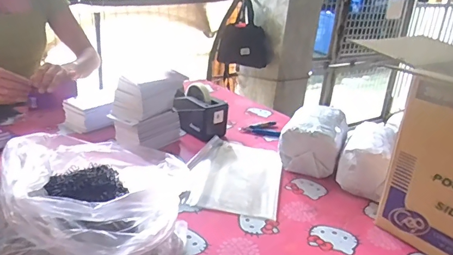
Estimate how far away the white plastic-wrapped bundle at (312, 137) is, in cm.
93.2
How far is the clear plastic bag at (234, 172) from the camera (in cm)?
87.5
